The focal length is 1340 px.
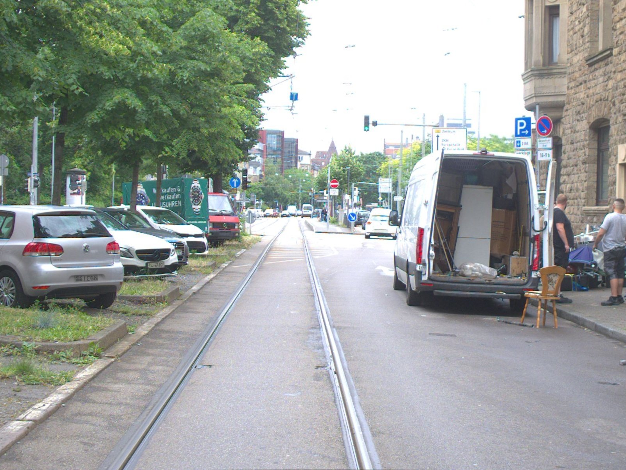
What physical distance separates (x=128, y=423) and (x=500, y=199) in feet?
44.6

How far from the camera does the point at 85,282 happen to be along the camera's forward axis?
59.2 feet

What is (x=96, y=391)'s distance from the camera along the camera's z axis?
36.0ft

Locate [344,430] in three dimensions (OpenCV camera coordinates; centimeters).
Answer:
(22, 137, 946)

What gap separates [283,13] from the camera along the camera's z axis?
47.1 meters

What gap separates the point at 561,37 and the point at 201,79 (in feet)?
52.0

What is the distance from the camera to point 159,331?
16.2 m

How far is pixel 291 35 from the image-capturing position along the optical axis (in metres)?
49.0

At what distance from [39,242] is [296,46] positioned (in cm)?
3233

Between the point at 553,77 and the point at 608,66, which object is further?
the point at 553,77

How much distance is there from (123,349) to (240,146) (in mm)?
26467

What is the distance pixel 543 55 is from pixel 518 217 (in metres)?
14.3

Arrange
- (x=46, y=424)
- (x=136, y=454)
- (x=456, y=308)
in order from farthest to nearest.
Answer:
(x=456, y=308)
(x=46, y=424)
(x=136, y=454)

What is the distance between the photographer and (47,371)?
11310 mm

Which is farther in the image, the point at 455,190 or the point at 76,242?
the point at 455,190

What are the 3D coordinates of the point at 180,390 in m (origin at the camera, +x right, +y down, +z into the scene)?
(-1.14, 1.33, 11.53)

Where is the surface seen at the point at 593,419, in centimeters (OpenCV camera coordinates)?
(223, 146, 1064)

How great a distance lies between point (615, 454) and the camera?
29.5ft

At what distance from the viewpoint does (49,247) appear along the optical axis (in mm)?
17933

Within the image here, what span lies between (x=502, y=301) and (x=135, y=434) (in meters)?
12.4

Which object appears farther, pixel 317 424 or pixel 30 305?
pixel 30 305

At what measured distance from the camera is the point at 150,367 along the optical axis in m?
12.9

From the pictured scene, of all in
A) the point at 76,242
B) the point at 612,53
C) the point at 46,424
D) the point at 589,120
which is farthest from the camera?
the point at 589,120
